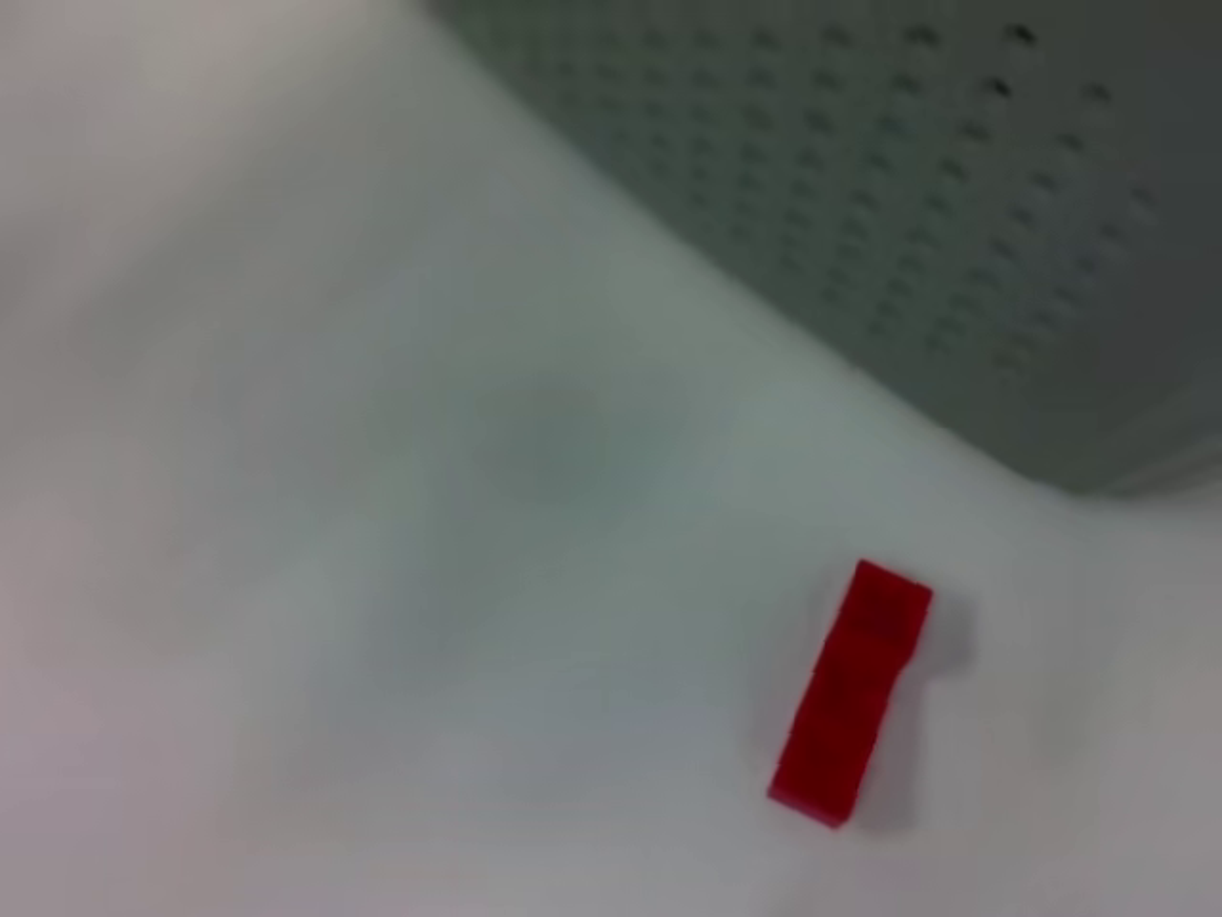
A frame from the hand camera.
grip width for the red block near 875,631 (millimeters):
15
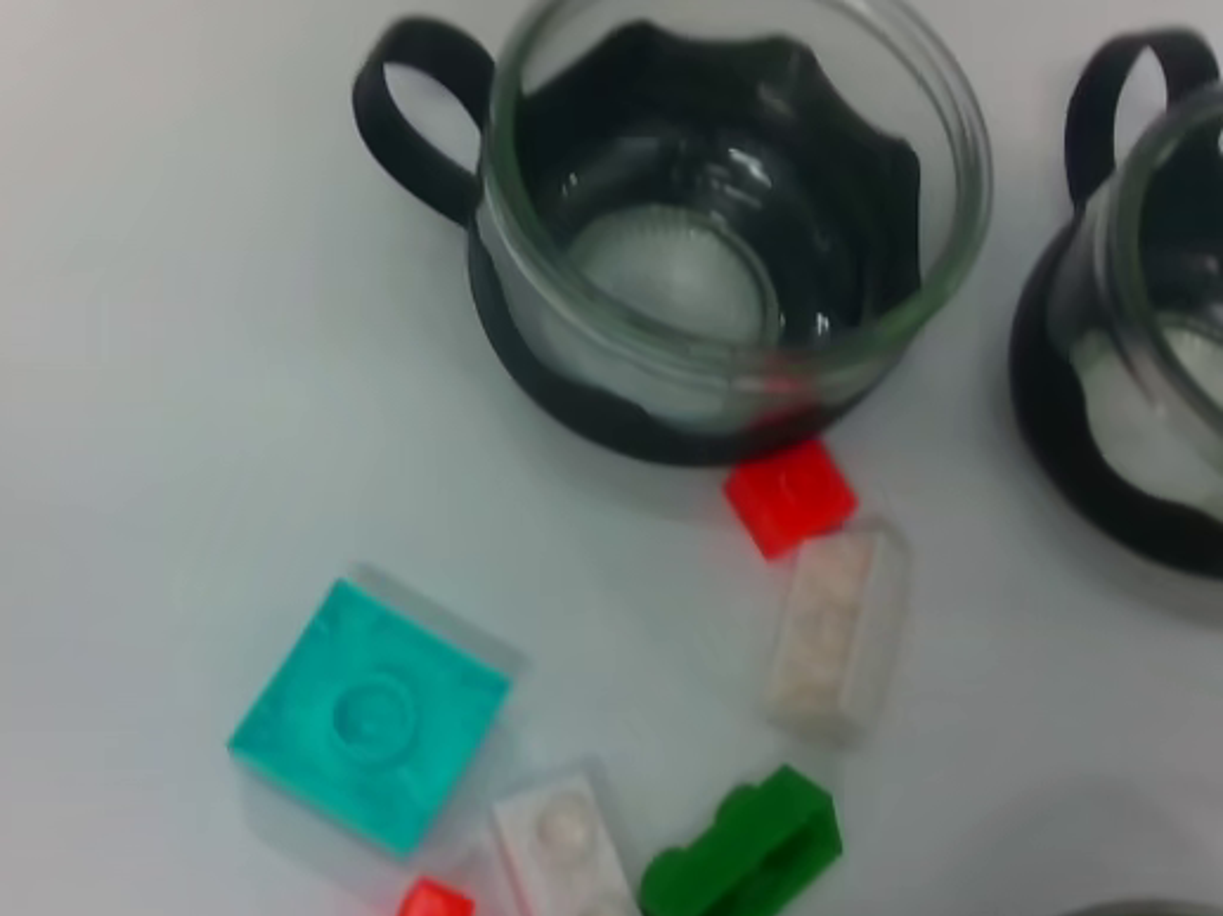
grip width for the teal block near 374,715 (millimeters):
32
